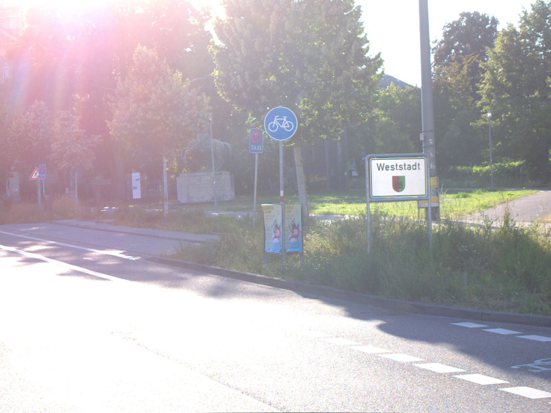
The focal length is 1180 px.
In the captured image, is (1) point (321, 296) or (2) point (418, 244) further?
(2) point (418, 244)

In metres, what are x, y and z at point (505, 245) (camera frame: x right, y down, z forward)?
(3.83, 0.64, 19.62)

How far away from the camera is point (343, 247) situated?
873 inches

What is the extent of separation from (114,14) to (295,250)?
59.7m

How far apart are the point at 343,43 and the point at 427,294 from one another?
523 inches

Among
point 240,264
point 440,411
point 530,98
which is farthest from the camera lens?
point 530,98

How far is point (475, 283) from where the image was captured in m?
15.1

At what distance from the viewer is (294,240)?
2069 centimetres

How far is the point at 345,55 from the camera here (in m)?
27.7

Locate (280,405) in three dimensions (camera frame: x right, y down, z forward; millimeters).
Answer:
(36, 1460, 8689)

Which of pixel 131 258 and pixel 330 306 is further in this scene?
pixel 131 258

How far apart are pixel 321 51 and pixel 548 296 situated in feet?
45.0

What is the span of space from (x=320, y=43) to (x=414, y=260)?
11.8 m

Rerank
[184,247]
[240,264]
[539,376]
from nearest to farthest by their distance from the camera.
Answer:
[539,376] < [240,264] < [184,247]

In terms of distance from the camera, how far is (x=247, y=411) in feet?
27.7

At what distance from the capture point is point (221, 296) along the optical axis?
17.9 m

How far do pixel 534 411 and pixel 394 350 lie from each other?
3.41m

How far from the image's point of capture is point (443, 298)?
15361 millimetres

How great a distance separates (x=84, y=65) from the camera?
241ft

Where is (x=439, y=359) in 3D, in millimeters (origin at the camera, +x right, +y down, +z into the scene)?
(1511, 1397, 10833)

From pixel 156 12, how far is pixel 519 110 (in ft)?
81.4

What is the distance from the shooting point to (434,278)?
1520 centimetres

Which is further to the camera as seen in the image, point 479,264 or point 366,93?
point 366,93
